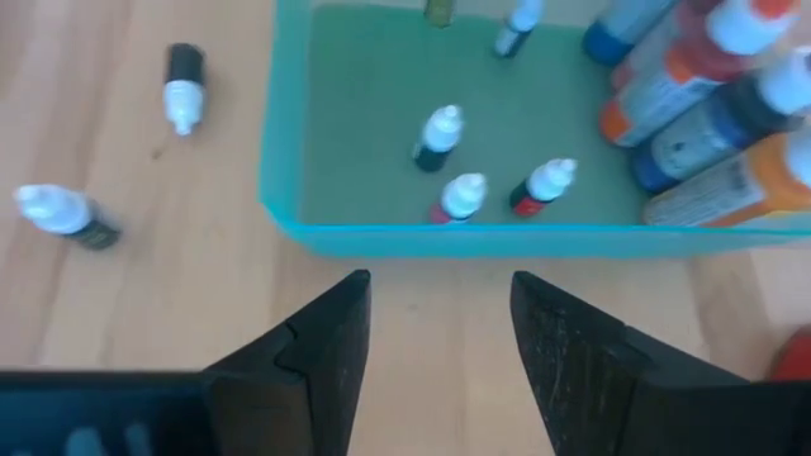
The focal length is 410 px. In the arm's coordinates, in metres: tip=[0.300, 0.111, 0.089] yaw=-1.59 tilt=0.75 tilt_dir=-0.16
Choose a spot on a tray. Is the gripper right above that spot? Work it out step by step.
Tray: pixel (380, 234)
Spot straight below the gripper: (397, 339)
Error right in the image ≈ -0.015 m
Error up in the image ≈ 0.032 m
Image right, in the arm's axes = (cos(yaw), sin(yaw)) = (cos(-1.59), sin(-1.59)) = (-0.019, -1.000)
Image up, in the arm's axes = (-sin(yaw), cos(yaw)) = (1.000, -0.019)
Move = error right × image right + error up × image up = -0.015 × (-0.019, -1.000) + 0.032 × (1.000, -0.019) = (0.032, 0.014) m
Target = tip + move = (0.300, 0.111) + (0.032, 0.014) = (0.332, 0.125) m
Length of the move = √(0.032² + 0.014²) = 0.035 m
Lined up (within 0.02 m)? 0.035 ≥ 0.02, so no
